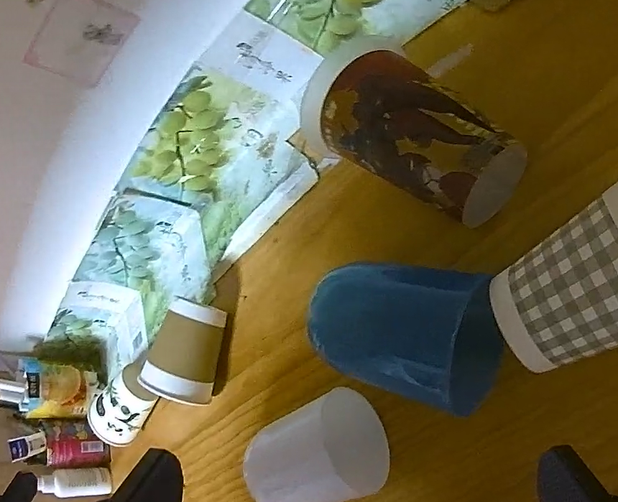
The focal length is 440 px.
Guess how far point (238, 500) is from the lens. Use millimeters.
342 millimeters

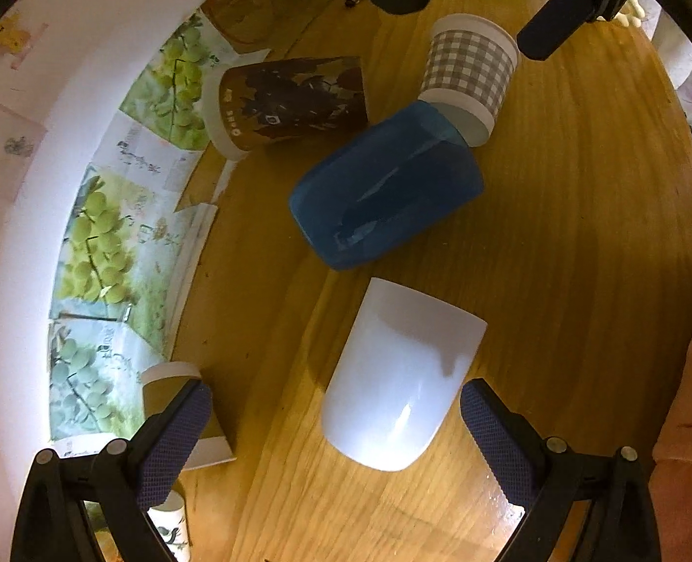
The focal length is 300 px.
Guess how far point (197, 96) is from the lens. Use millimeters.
271 millimeters

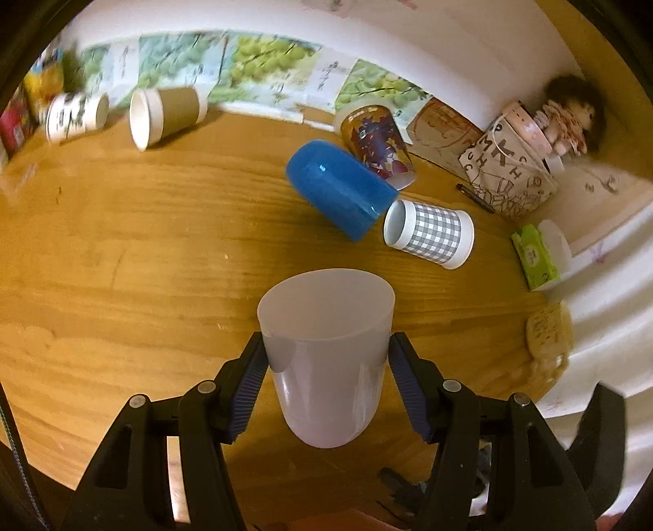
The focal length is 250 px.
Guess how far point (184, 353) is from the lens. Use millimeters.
154 millimeters

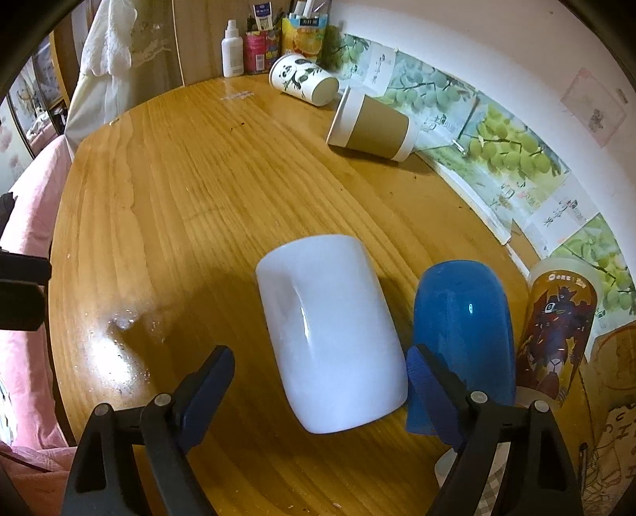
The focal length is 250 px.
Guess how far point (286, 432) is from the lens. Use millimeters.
126 millimeters

